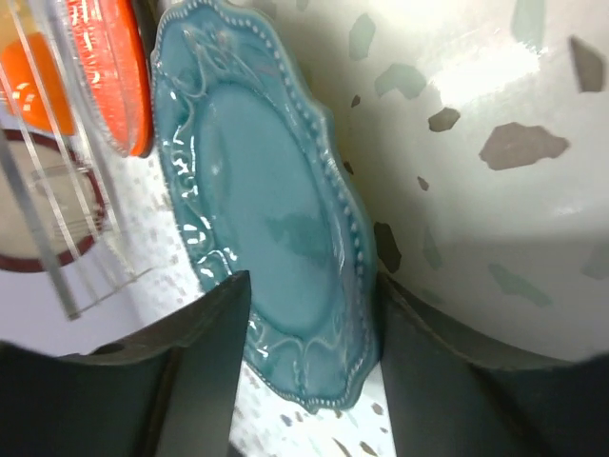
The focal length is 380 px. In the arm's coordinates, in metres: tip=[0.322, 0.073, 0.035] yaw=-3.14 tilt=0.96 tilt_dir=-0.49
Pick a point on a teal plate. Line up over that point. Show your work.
Teal plate: pixel (267, 205)
Spot straight below the gripper: (336, 266)
Error right in the picture ≈ -0.053 m
Error up in the picture ≈ 0.010 m
Picture right, in the arm's axes = (cos(yaw), sin(yaw)) = (cos(-3.14), sin(-3.14)) = (-1.000, -0.002)
Picture up, in the arm's axes = (-sin(yaw), cos(yaw)) = (0.002, -1.000)
Move = error right · picture right + error up · picture up = -0.053 · (-1.000, -0.002) + 0.010 · (0.002, -1.000) = (0.053, -0.010) m
Goal = tip + move = (0.322, 0.073) + (0.053, -0.010) = (0.375, 0.063) m
Distance to move = √(0.053² + (-0.010)²) = 0.054 m
Lined up already (within 0.02 m)? 0.054 ≥ 0.02, so no
